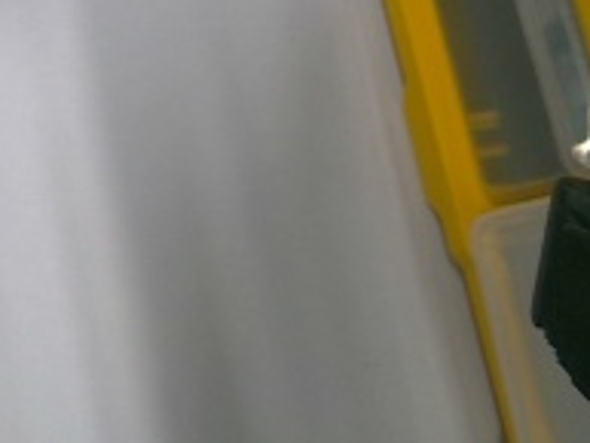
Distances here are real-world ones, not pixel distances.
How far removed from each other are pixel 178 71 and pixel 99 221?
0.254ft

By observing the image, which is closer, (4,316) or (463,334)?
(4,316)

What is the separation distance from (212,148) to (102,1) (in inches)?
3.33

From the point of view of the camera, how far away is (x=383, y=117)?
323 millimetres

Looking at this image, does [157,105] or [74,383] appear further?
[157,105]

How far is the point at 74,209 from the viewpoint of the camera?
0.901 ft

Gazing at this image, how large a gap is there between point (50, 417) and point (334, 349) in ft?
0.406

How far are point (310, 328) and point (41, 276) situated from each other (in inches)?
4.65

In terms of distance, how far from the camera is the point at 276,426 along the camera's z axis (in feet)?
0.956

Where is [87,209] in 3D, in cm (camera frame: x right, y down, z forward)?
(-8.9, -0.5, 27.6)

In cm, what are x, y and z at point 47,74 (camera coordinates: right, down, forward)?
(-10.9, -6.5, 27.7)

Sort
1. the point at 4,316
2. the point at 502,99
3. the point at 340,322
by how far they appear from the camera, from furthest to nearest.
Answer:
1. the point at 340,322
2. the point at 502,99
3. the point at 4,316

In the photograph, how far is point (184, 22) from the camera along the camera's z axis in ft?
0.980

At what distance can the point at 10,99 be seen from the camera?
27.1 centimetres

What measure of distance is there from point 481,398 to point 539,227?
0.088 m

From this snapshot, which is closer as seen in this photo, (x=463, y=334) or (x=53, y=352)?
(x=53, y=352)

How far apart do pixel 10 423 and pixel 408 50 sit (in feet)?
0.772

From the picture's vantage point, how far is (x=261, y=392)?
0.954 ft

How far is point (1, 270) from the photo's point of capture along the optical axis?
263 mm

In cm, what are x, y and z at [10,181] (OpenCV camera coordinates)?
(-12.1, -1.6, 26.7)

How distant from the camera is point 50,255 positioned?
0.269 meters

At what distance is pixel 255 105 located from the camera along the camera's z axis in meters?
0.305

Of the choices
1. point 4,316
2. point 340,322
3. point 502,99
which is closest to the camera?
point 4,316
